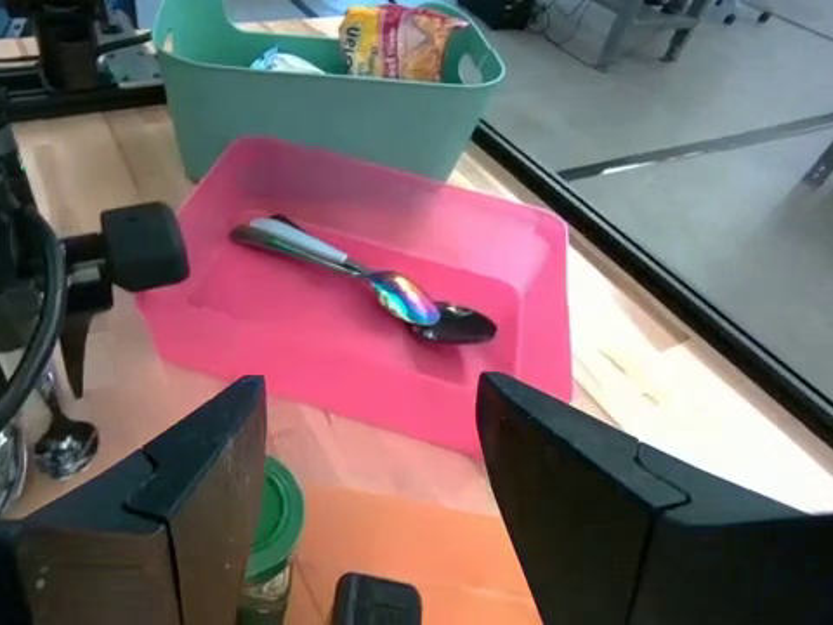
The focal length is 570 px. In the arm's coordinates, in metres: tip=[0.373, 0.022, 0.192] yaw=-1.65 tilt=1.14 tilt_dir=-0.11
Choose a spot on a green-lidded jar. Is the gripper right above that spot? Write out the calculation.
Green-lidded jar: pixel (276, 547)
Spot straight below the gripper: (341, 610)
Gap right in the picture ≈ -0.023 m
Gap up in the picture ≈ 0.010 m
Picture right, in the arm's axes = (cos(yaw), sin(yaw)) = (cos(-1.65), sin(-1.65)) = (-0.079, -0.997)
Picture up, in the arm's axes = (-sin(yaw), cos(yaw)) = (0.997, -0.079)
Move = gap right · picture right + gap up · picture up = -0.023 · (-0.079, -0.997) + 0.010 · (0.997, -0.079) = (0.012, 0.022) m
Target = tip + move = (0.373, 0.022) + (0.012, 0.022) = (0.385, 0.044) m
Length of the move = √(0.012² + 0.022²) = 0.025 m
Lined up (within 0.02 m)? 0.025 ≥ 0.02, so no
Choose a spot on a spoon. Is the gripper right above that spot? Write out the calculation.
Spoon: pixel (462, 328)
Spot straight below the gripper: (341, 610)
Gap right in the picture ≈ 0.090 m
Gap up in the picture ≈ 0.202 m
Picture right, in the arm's axes = (cos(yaw), sin(yaw)) = (cos(-1.65), sin(-1.65)) = (-0.079, -0.997)
Picture up, in the arm's axes = (-sin(yaw), cos(yaw)) = (0.997, -0.079)
Move = gap right · picture right + gap up · picture up = 0.090 · (-0.079, -0.997) + 0.202 · (0.997, -0.079) = (0.194, -0.106) m
Target = tip + move = (0.373, 0.022) + (0.194, -0.106) = (0.567, -0.084) m
Length of the move = √(0.194² + (-0.106)²) = 0.221 m
Lined up (within 0.02 m)? 0.221 ≥ 0.02, so no
